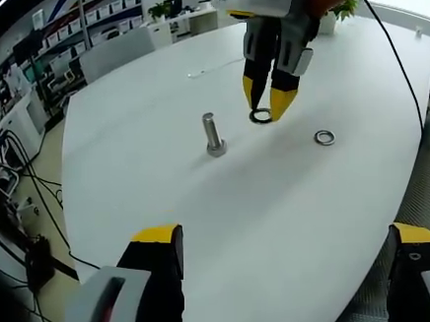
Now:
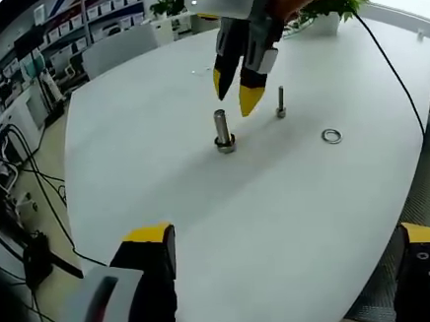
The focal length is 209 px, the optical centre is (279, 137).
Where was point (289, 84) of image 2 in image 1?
hidden
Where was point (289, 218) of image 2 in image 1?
[283, 220]
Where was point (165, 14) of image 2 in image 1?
[163, 17]
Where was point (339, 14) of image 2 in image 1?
[336, 13]
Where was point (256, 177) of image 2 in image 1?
[251, 180]
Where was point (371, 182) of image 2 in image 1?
[367, 183]
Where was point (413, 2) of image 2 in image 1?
[411, 0]
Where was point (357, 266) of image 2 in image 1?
[352, 269]
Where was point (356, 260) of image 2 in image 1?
[351, 263]
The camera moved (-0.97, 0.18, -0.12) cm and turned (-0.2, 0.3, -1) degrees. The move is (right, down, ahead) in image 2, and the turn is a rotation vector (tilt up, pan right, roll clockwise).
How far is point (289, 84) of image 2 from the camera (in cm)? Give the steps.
In image 1: hidden, so can't triangulate
Depth by eye ≈ 49.5 cm
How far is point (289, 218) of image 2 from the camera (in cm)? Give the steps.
In image 1: (283, 220)
Lens distortion: too large to triangulate
Depth by eye ≈ 23.1 cm
